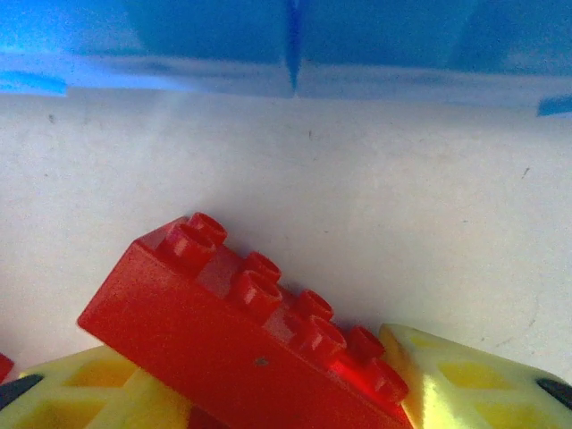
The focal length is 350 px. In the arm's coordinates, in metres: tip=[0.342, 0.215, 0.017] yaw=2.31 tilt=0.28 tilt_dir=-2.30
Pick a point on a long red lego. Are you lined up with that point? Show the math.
Long red lego: pixel (251, 348)
Spot straight below the gripper: (289, 340)
Offset right in the image ~ -0.006 m
Offset up in the image ~ 0.015 m (measured parallel to the ground, though from here the point appears below the landing spot)
Image right, in the arm's axes = (cos(yaw), sin(yaw)) = (cos(2.31), sin(2.31)) = (-0.674, 0.739)
Image up, in the arm's axes = (-sin(yaw), cos(yaw)) = (-0.739, -0.674)
Move = offset right * image right + offset up * image up = -0.006 * (-0.674, 0.739) + 0.015 * (-0.739, -0.674) = (-0.007, -0.015) m
New position = tip + move = (0.342, 0.215) + (-0.007, -0.015) = (0.335, 0.200) m
Distance to move = sqrt((-0.007)**2 + (-0.015)**2) = 0.017 m
Lined up (within 0.02 m)? 0.017 < 0.02, so yes
